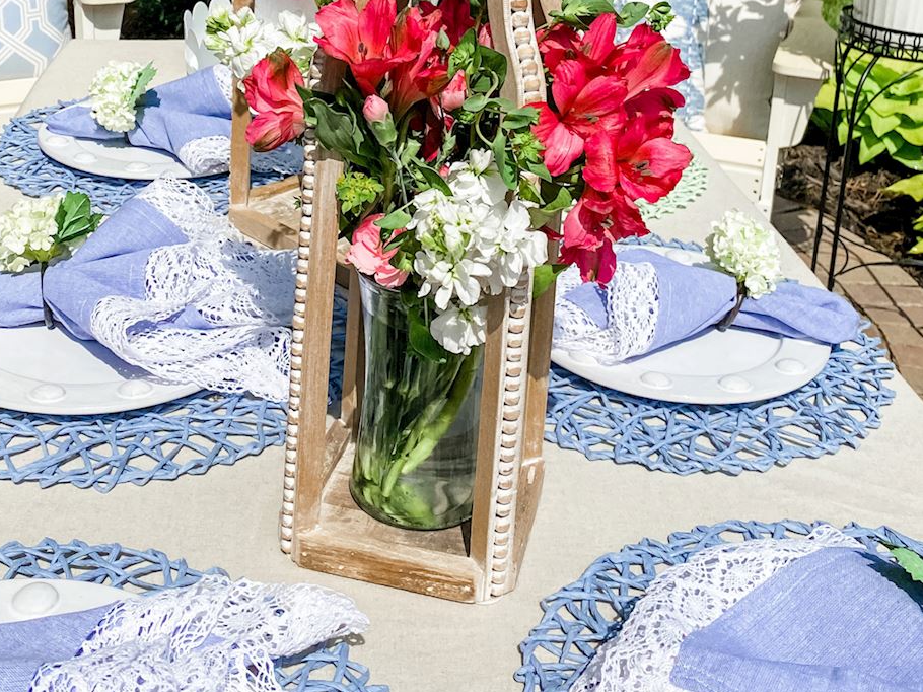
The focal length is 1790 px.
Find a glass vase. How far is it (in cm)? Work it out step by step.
Location: (412, 421)
Endpoints: (397, 290), (427, 528)
Size in pixels = sqrt((427 - 397)^2 + (528 - 290)^2) = 240 px
Real size: about 17.7 cm
Depth = focal length * real size / size in pixels = 1790 * 17.7 / 240 = 132.0 cm
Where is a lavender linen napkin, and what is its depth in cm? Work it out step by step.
Location: (692, 307)
Endpoints: (558, 304), (856, 314)
Size in pixels = sqrt((856 - 558)^2 + (314 - 304)^2) = 298 px
Real size: about 27.2 cm
Depth = focal length * real size / size in pixels = 1790 * 27.2 / 298 = 163.4 cm
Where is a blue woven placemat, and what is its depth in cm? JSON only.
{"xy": [612, 610], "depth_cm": 130.7}
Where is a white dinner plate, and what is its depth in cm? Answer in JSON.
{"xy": [37, 369], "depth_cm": 153.5}
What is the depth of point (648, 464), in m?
1.469
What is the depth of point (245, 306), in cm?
161.9
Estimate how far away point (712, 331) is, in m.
1.652
